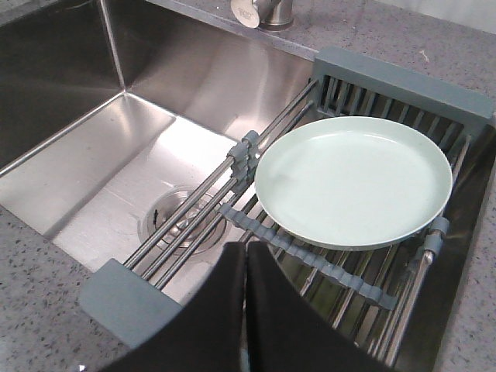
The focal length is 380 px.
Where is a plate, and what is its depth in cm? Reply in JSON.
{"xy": [352, 182], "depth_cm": 39.7}
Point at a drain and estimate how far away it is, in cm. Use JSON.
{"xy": [163, 209], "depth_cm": 56.4}
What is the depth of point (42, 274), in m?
0.261
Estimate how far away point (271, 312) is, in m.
0.077
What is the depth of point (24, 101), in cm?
58.4
